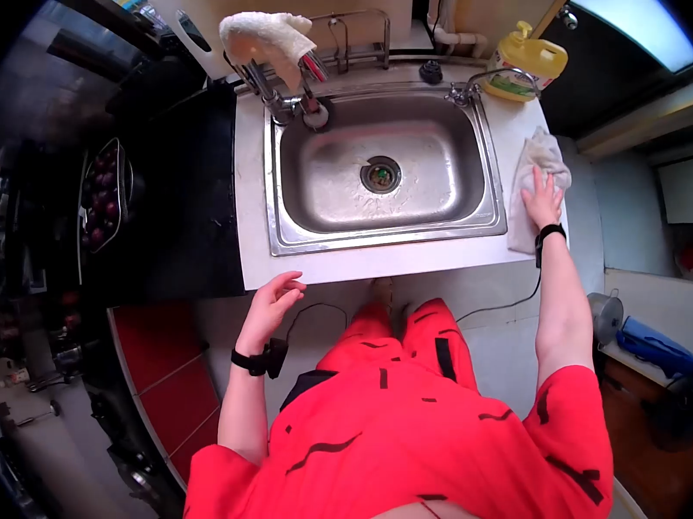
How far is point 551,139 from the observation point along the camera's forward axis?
18.48 inches

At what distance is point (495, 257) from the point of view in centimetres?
52.0

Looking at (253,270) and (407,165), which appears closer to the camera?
(253,270)

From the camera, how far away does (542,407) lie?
0.20 metres

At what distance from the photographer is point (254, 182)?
56.5cm

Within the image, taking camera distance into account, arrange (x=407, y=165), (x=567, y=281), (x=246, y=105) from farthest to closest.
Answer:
(x=407, y=165) → (x=246, y=105) → (x=567, y=281)

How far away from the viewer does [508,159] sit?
49.3cm

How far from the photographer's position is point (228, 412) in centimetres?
33.8

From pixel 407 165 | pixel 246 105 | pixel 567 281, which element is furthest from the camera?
pixel 407 165

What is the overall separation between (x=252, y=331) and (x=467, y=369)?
44.8cm

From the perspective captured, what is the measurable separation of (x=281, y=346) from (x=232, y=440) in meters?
0.19

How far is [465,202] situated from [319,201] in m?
0.38

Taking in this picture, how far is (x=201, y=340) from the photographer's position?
140.9cm

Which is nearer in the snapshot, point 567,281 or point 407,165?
point 567,281

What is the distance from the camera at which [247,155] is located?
0.57 meters

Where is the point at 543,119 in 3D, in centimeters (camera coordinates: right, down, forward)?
(49.5, -36.5, 47.0)

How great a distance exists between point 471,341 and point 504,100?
1165mm

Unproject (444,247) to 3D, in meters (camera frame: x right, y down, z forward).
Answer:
(0.203, -0.026, 0.529)

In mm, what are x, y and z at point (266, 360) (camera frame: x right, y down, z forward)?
(-133, 166, 404)

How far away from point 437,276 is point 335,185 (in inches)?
30.47

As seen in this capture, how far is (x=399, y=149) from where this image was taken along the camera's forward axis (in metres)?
0.69

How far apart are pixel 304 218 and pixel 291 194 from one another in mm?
67
